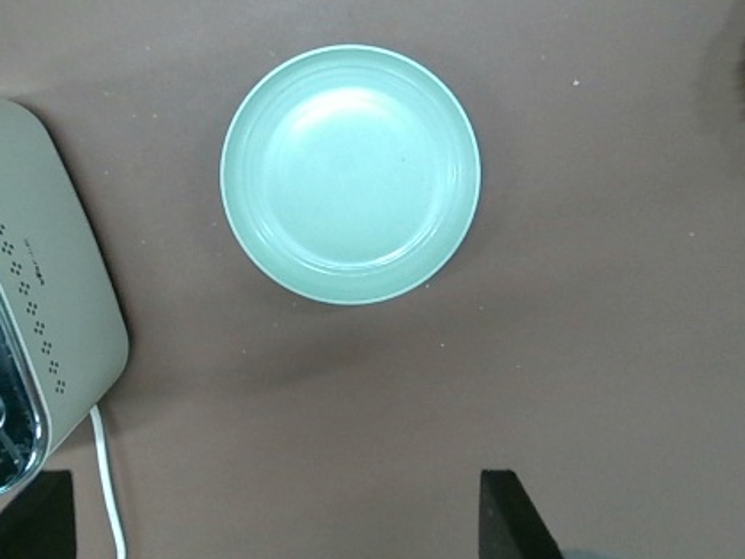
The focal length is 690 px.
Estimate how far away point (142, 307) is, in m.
0.574
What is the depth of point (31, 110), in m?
0.550
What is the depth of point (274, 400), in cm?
58.3
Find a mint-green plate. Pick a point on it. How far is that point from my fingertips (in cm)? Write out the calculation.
Where the fingertips would meet: at (280, 484), depth: about 16.4 cm
Mint-green plate: at (350, 153), depth: about 54.1 cm
Ahead = object depth - fingertip depth = 54.1 - 16.4 = 37.7 cm
Right of the fingertips: about 3.2 cm
Down from the fingertips: about -11.8 cm
Distance = sqrt(ahead^2 + right^2 + down^2) = sqrt(37.7^2 + 3.2^2 + (-11.8)^2) = 39.6 cm
